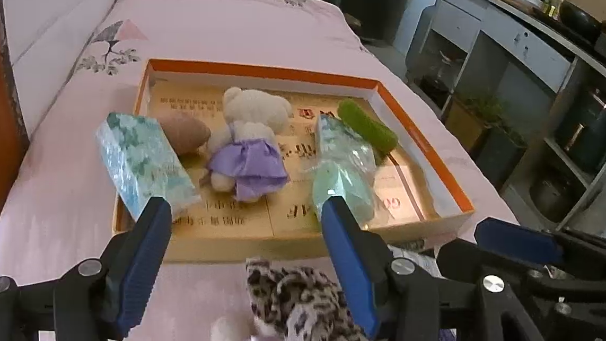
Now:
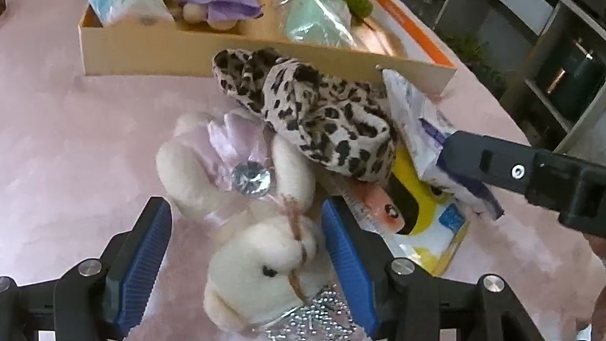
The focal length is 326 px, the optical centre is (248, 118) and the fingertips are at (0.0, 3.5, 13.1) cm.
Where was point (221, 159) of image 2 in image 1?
out of view
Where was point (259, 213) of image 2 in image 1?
out of view
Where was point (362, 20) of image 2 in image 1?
[387, 155]
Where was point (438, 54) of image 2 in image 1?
[460, 195]
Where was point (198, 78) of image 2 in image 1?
[230, 265]
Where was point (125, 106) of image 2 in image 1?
[164, 304]
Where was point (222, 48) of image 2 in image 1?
[254, 262]
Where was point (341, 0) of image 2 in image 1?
[366, 144]
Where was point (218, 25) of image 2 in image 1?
[246, 199]
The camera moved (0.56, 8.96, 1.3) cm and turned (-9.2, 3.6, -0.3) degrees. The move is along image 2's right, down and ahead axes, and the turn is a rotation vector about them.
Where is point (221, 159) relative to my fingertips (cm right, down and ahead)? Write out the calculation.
Match in image 1: out of view, so can't triangulate
Depth by eye ≈ 12.6 cm
Right of the camera = (x - centre x) · depth / focal length = (221 - 248) · 12.6 / 326 = -1.0 cm
Down from the camera = (y - centre y) · depth / focal length = (159 - 118) · 12.6 / 326 = 1.6 cm
From the fingertips = (right, down, depth) - fingertips = (-1.0, 1.6, 12.6) - (0.0, 3.5, 13.1) = (-1.0, -1.9, -0.5) cm
Between the fingers? no
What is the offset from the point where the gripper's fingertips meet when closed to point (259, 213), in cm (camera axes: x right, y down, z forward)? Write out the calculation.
Match in image 1: out of view, so can't triangulate
Depth by eye ≈ 11.1 cm
Right of the camera = (x - centre x) · depth / focal length = (259 - 248) · 11.1 / 326 = 0.4 cm
Down from the camera = (y - centre y) · depth / focal length = (213 - 118) · 11.1 / 326 = 3.2 cm
From the fingertips = (right, down, depth) - fingertips = (0.4, 3.2, 11.1) - (0.0, 3.5, 13.1) = (0.4, -0.3, -2.0) cm
Between the fingers? yes
